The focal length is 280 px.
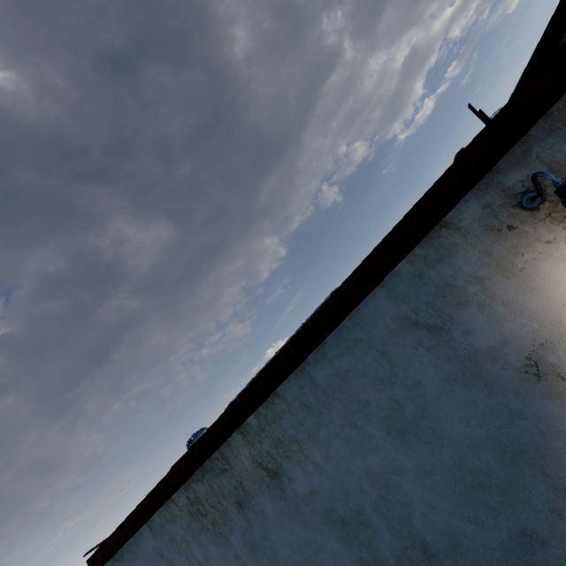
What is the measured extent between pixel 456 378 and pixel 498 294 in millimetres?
814

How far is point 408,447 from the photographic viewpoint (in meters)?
2.72

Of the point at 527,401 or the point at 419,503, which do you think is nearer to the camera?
the point at 527,401

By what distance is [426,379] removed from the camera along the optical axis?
8.64 ft

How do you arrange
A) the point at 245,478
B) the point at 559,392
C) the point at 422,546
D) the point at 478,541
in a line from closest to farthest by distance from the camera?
the point at 559,392, the point at 478,541, the point at 422,546, the point at 245,478

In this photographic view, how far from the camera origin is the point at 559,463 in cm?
224

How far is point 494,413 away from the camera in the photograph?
242 cm

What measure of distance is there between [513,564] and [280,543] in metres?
2.29

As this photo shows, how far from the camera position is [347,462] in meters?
2.97

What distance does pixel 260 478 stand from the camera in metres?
3.44

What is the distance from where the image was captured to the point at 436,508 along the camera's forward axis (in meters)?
2.62

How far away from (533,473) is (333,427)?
65.6 inches

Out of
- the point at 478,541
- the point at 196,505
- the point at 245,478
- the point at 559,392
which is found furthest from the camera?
the point at 196,505

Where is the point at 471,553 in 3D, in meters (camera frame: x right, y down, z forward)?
(1.68, 2.40, 2.51)

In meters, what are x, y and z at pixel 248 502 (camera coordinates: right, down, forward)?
(-0.42, 2.73, 3.52)

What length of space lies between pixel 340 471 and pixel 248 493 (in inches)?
50.9

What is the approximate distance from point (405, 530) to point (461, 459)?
938 mm

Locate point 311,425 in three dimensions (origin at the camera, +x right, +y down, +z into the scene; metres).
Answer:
(0.32, 1.58, 3.13)

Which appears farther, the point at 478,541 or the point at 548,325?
the point at 478,541

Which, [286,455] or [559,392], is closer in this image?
[559,392]

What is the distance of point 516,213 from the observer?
232 centimetres

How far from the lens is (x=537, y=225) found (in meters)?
2.27

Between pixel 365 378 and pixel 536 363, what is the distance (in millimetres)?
1381
